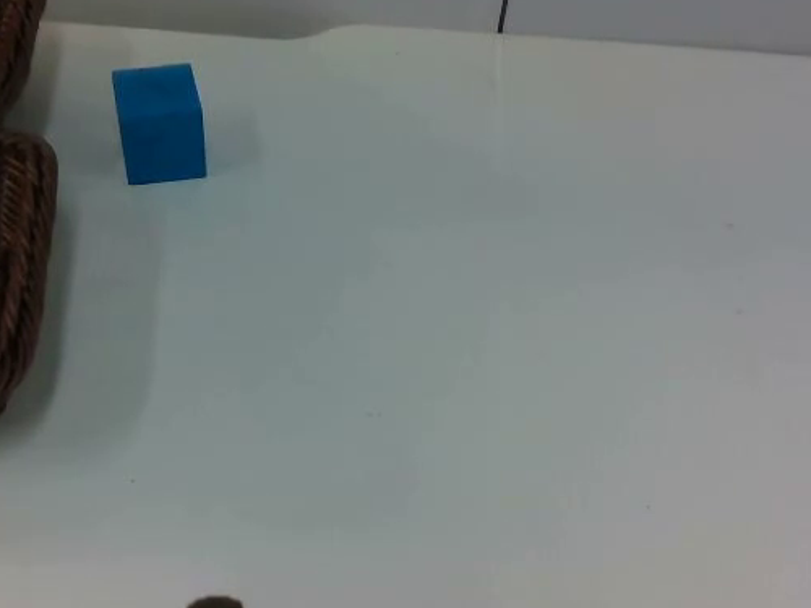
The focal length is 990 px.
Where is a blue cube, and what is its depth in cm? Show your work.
Location: (159, 124)
Edges: (154, 67), (166, 180)
Apparent size = √((166 − 154)² + (180 − 67)²) = 114 px
Real size ≈ 6.7 cm
Distance from the camera = focal length × real size ÷ apparent size = 990 × 6.7 ÷ 114 = 58.2 cm
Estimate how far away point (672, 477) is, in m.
0.47
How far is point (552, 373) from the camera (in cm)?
51.5
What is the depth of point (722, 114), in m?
0.67
